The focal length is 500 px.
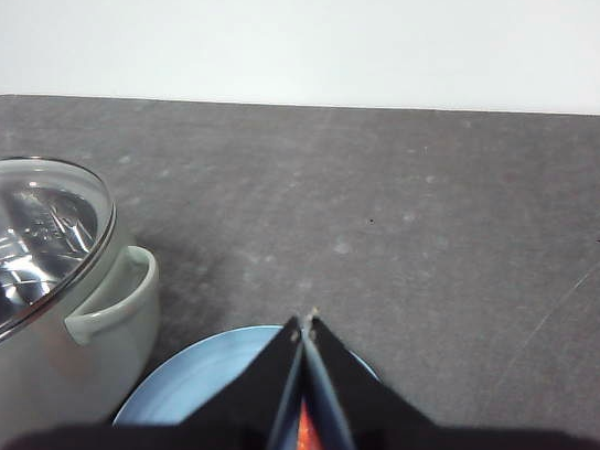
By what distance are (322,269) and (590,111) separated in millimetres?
477

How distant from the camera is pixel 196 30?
2.581 ft

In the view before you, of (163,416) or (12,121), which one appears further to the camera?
(12,121)

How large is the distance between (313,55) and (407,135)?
0.638 ft

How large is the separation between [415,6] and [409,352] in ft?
1.60

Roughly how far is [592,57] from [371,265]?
43.6 centimetres

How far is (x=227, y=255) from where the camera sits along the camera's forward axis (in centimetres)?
52.4

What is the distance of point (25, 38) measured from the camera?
0.88 metres

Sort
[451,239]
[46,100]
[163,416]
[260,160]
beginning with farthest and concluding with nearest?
[46,100] > [260,160] > [451,239] > [163,416]

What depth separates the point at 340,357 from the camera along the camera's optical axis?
10.3cm

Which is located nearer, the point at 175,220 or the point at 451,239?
the point at 451,239

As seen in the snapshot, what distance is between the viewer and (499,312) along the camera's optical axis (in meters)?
0.43

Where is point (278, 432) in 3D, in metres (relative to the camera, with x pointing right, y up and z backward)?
(-0.004, -0.035, -0.084)

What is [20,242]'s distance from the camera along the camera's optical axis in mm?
441

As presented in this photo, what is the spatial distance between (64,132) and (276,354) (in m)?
0.80

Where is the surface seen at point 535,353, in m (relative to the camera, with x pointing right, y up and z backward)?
(0.186, -0.102, -0.392)

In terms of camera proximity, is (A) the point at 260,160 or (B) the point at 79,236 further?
(A) the point at 260,160

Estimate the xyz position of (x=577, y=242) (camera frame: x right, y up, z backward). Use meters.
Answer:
(0.273, -0.017, -0.489)

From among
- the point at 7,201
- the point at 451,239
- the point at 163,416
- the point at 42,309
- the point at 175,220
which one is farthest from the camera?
the point at 175,220

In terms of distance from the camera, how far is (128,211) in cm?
60.5

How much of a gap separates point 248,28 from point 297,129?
0.571ft

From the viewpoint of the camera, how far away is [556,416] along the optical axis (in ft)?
1.15

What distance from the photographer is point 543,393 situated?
36.4 centimetres
